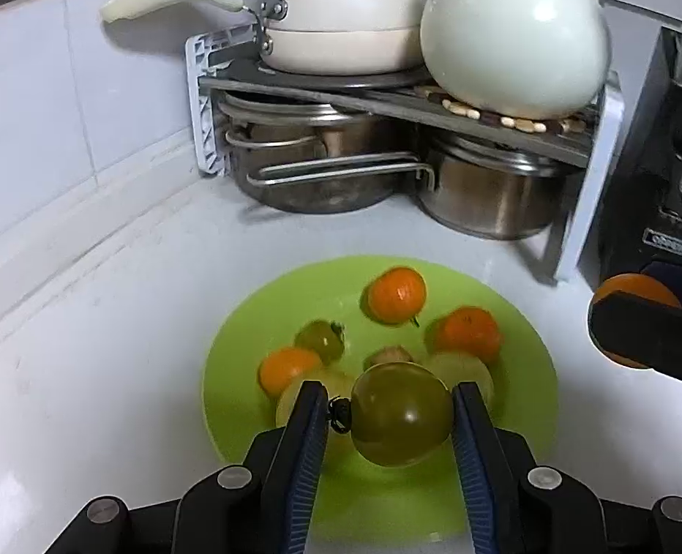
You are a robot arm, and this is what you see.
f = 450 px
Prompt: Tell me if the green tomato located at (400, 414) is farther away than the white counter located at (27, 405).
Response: nope

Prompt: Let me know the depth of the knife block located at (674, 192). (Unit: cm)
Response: around 26.8 cm

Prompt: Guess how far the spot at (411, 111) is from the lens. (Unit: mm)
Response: around 324 mm

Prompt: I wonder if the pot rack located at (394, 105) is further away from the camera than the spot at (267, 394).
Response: yep

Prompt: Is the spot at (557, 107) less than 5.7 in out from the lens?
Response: nope

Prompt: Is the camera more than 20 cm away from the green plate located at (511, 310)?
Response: yep

